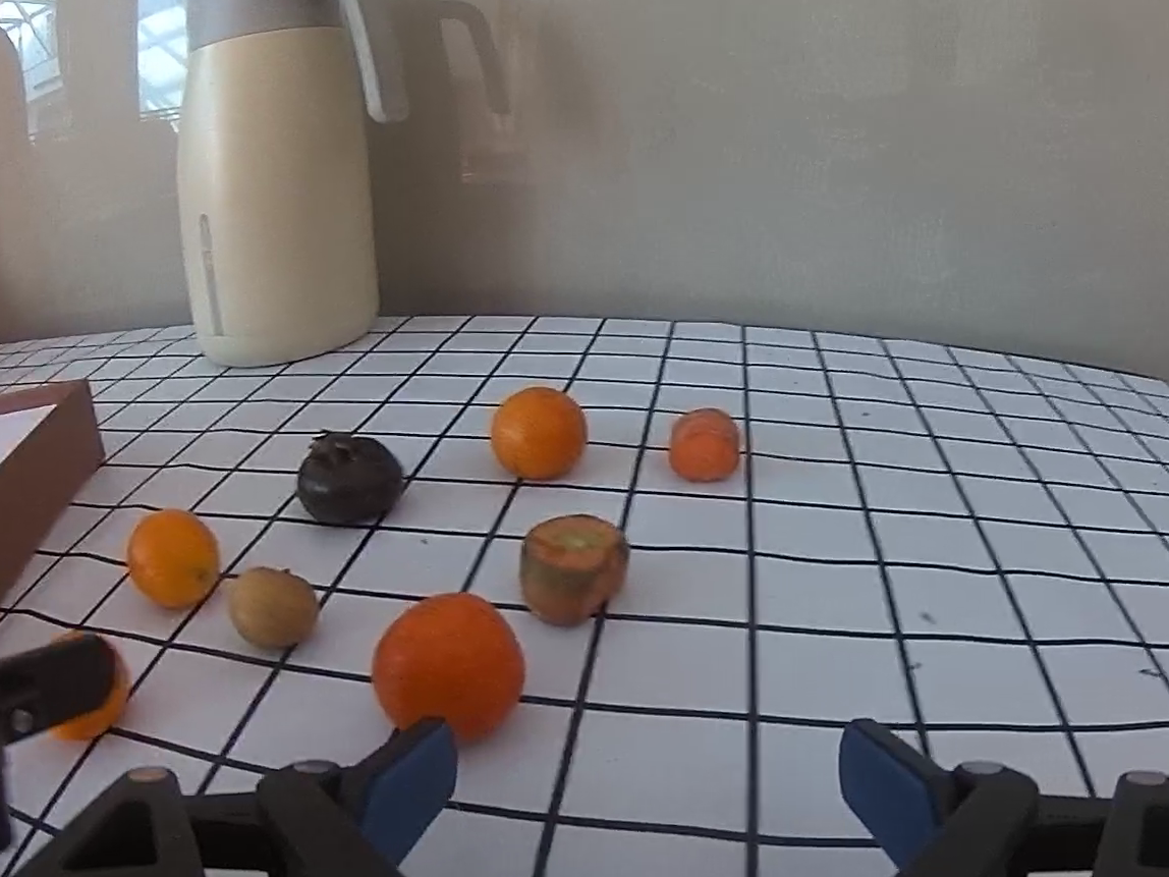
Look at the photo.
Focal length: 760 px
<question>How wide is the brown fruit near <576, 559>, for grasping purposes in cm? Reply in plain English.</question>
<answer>For the brown fruit near <576, 559>, the width is 3.2cm.</answer>
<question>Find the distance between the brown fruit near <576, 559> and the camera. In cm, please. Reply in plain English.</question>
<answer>The image puts the brown fruit near <576, 559> at a depth of 22.6cm.</answer>
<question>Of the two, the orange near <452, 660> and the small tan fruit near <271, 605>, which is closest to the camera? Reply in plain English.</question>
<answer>Of the orange near <452, 660> and the small tan fruit near <271, 605>, the lower depth value goes to the orange.</answer>
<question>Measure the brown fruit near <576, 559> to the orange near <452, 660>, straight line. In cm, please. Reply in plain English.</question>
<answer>The vector from the brown fruit near <576, 559> to the orange near <452, 660> has a length of 5.9cm.</answer>
